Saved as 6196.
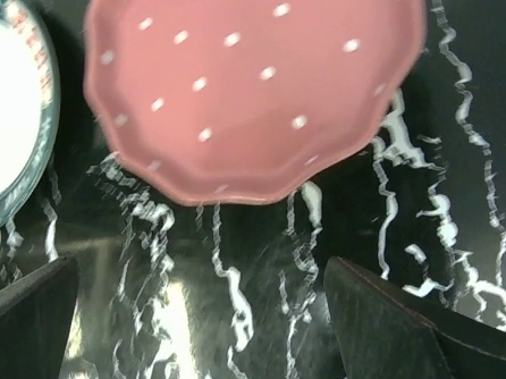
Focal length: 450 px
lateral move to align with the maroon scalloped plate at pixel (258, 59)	right by 3.2 centimetres
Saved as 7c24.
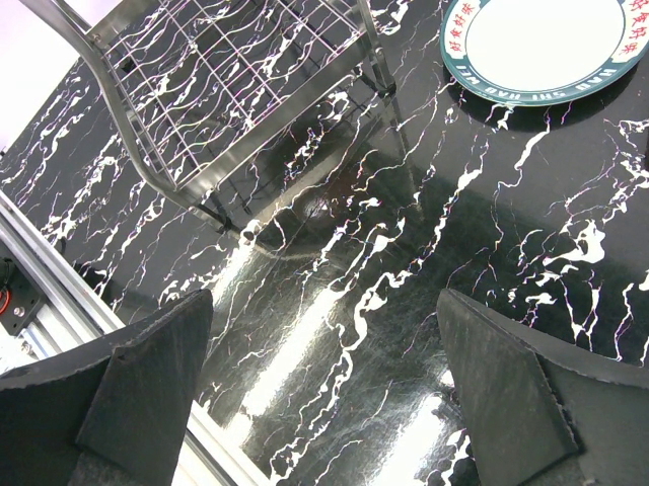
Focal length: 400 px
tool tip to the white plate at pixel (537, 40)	42.3 centimetres
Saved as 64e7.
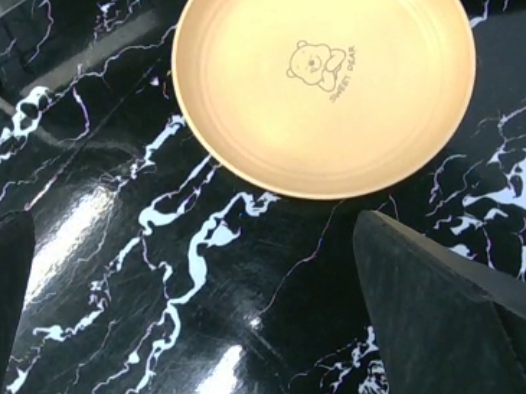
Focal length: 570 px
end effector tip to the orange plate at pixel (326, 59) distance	28.0 centimetres
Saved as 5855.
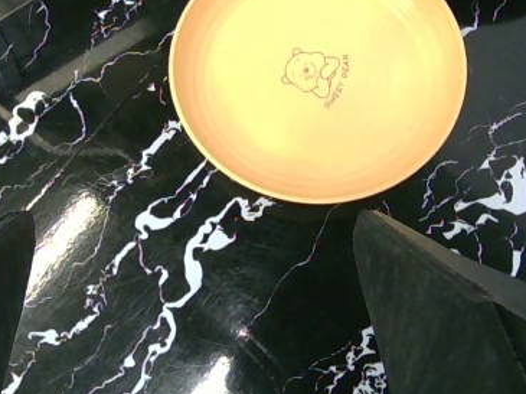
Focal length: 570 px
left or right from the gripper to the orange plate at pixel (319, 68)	right
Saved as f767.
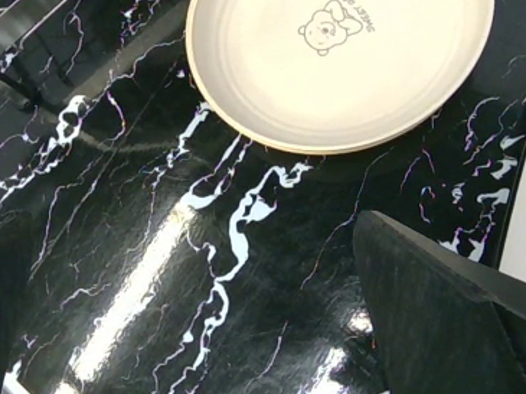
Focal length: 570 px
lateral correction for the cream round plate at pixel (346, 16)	right
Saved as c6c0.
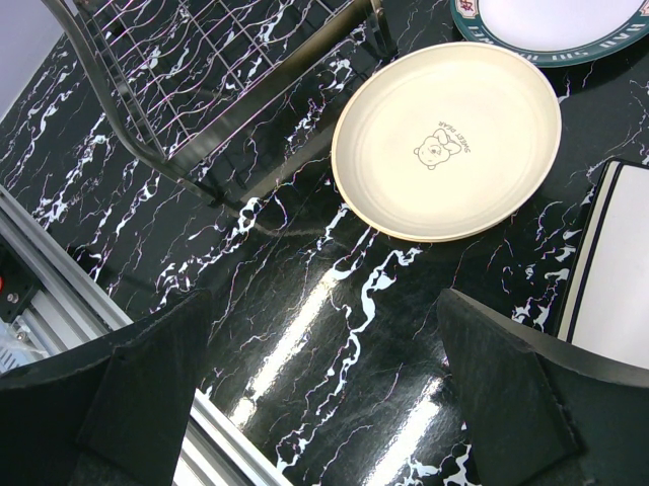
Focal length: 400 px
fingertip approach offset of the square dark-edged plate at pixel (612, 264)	9.6 centimetres
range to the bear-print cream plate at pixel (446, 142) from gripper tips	27.9 centimetres
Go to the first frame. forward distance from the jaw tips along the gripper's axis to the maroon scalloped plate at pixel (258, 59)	14.1 centimetres
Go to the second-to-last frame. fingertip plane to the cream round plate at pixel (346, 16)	24.2 centimetres
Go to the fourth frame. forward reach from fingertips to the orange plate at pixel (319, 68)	22.6 centimetres
